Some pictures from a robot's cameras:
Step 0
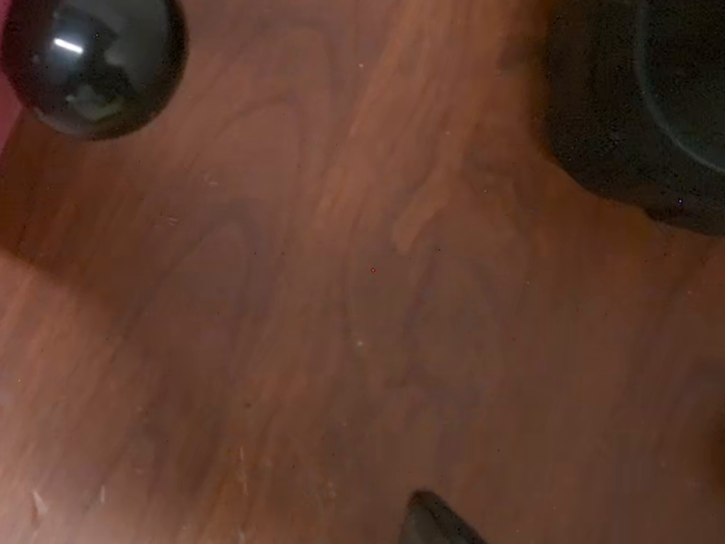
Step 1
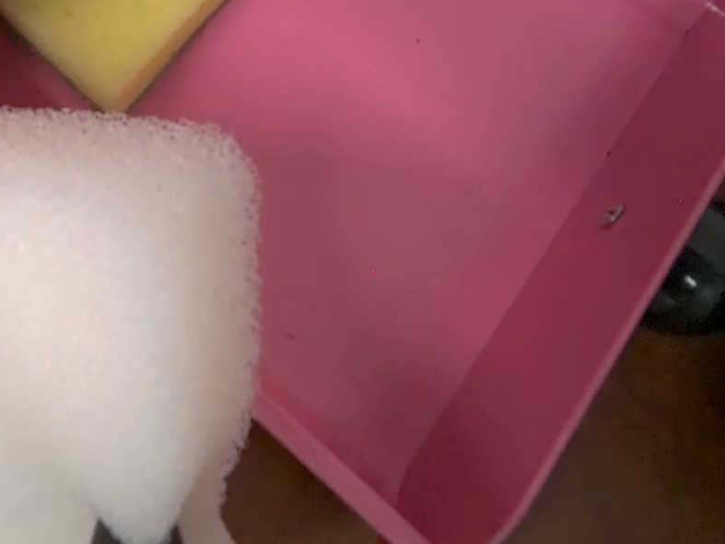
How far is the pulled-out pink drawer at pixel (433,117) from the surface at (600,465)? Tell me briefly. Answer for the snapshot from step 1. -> Somewhere around 8.9 cm.
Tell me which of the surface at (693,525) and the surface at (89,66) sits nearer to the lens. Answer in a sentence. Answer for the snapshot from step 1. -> Pretty sure it's the surface at (89,66).
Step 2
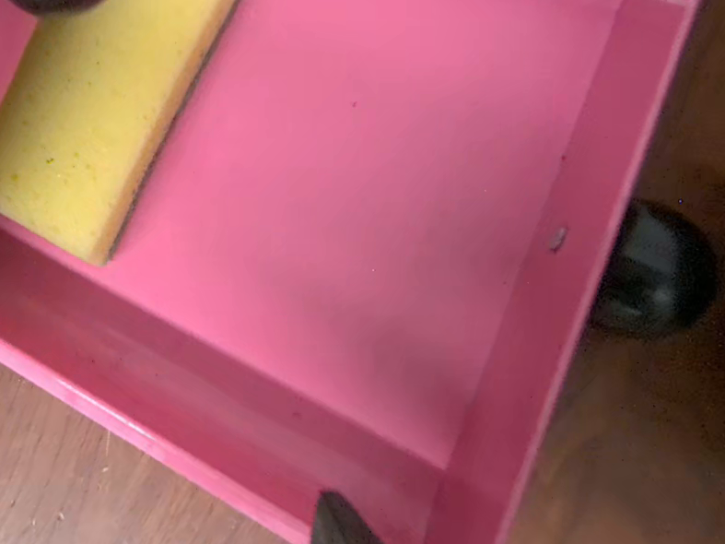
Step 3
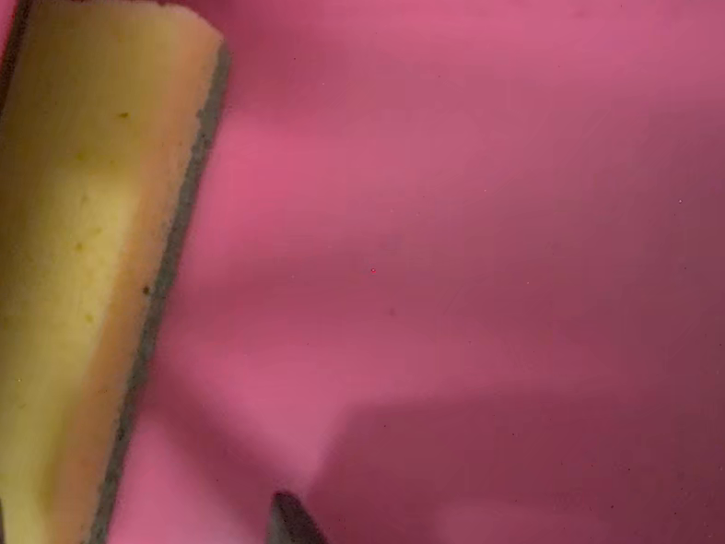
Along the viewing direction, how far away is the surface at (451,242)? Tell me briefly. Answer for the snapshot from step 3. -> Depth: 11.7 cm.
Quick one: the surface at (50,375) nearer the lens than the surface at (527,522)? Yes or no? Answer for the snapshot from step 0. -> Yes.
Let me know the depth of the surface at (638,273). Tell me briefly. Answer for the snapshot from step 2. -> Somewhere near 17.1 cm.
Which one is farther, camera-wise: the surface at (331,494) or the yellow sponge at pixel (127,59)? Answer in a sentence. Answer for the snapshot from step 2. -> My answer is the yellow sponge at pixel (127,59).
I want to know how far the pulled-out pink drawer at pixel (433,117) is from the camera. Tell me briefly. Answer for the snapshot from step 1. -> Looks like 18.6 cm.
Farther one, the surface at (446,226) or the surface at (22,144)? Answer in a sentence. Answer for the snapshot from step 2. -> The farther one is the surface at (446,226).
